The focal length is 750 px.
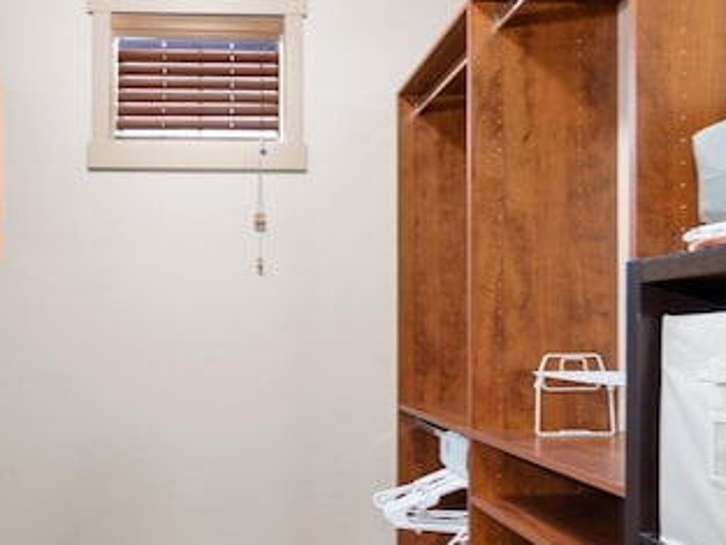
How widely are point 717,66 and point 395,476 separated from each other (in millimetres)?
1686

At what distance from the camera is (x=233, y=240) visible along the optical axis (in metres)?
2.50

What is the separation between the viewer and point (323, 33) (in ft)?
8.60

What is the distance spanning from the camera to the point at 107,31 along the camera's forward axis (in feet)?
8.10

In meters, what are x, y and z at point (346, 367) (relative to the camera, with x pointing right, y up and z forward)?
(-0.06, -0.33, 2.55)

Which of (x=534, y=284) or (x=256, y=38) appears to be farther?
(x=256, y=38)

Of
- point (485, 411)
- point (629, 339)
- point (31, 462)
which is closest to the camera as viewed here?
point (629, 339)

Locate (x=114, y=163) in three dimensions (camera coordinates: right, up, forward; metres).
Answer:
(-0.83, 0.36, 2.42)

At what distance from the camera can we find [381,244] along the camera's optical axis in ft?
8.54

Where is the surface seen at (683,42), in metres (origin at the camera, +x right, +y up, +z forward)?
(0.46, 0.33, 1.23)

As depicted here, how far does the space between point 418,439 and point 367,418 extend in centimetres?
18

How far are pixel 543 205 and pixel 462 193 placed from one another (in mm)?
759

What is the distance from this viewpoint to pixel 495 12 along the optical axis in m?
1.90

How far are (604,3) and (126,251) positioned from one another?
1.53 m

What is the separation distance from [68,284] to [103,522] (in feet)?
2.67

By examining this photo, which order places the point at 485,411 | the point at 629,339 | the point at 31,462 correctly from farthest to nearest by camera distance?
the point at 31,462 → the point at 485,411 → the point at 629,339

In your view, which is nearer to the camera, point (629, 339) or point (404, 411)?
point (629, 339)

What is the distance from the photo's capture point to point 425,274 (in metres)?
2.54

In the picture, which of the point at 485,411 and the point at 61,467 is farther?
the point at 61,467

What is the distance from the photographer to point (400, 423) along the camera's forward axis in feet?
8.32

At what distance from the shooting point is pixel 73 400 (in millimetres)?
2362

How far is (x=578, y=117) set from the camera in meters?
1.89

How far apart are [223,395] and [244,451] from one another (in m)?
0.20
